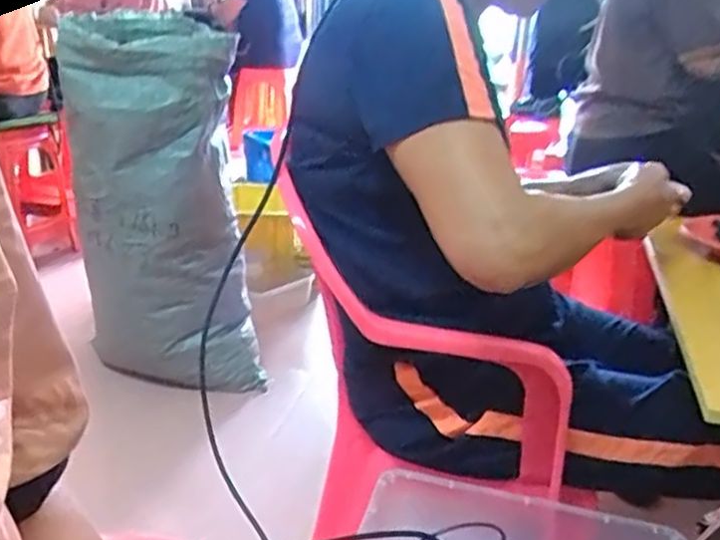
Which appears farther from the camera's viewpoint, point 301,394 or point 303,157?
point 301,394

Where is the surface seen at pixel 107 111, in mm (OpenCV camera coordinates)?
(-476, -299, 1337)

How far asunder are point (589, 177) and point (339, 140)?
38.1 centimetres

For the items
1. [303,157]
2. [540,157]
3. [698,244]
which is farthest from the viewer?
[540,157]

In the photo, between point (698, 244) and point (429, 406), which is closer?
point (429, 406)

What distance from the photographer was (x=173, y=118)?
52.61 inches

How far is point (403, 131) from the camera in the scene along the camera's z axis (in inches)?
27.89

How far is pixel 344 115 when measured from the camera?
2.595ft

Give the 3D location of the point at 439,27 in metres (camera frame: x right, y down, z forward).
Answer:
(0.076, -0.233, 0.685)

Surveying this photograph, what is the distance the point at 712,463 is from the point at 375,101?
561 millimetres

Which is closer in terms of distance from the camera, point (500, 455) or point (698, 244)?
point (500, 455)

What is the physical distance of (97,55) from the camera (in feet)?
4.244

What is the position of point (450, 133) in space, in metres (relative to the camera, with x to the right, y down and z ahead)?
(0.085, -0.128, 0.665)

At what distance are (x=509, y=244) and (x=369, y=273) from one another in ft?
0.720

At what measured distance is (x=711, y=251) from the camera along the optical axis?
0.932m

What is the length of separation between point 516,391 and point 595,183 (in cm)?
35.1

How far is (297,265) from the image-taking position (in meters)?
2.186

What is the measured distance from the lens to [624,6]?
1370 mm

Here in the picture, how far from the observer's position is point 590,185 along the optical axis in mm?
974

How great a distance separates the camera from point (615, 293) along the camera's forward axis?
1700 millimetres

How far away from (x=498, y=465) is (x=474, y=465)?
0.088ft

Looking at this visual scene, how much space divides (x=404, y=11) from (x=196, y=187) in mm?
785

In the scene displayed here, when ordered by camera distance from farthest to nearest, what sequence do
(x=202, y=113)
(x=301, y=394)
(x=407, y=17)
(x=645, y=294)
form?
(x=301, y=394)
(x=645, y=294)
(x=202, y=113)
(x=407, y=17)
